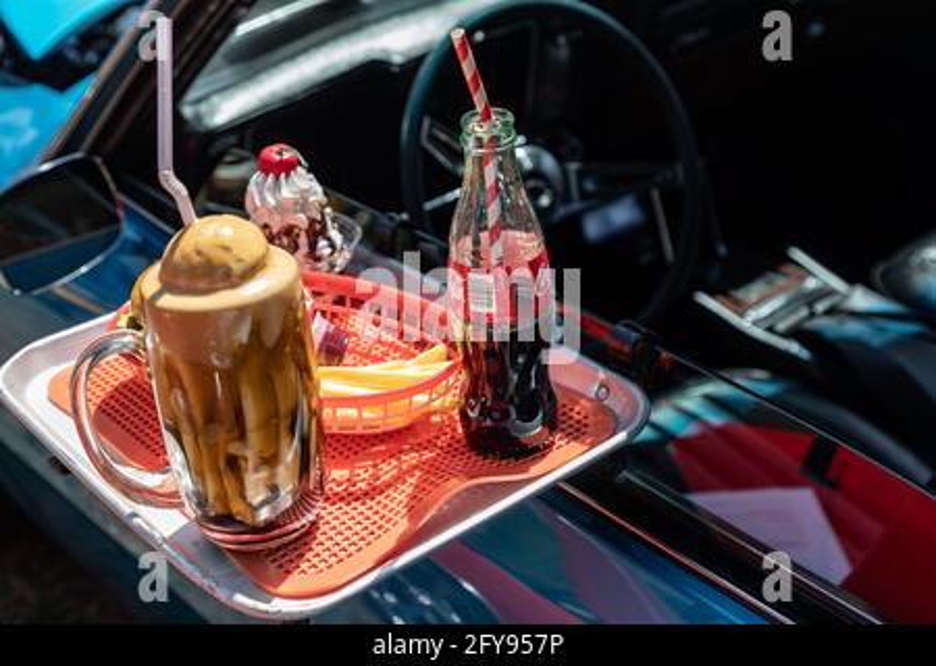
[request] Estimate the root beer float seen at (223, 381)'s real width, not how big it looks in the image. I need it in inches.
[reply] About 4.8 inches.
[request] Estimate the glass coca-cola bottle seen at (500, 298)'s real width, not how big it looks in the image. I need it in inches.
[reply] About 2.3 inches.
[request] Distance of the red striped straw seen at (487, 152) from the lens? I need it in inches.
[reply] About 37.0 inches.
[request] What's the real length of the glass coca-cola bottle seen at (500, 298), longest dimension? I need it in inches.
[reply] About 7.6 inches.
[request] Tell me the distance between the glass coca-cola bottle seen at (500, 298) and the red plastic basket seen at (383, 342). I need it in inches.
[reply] About 5.0 inches.
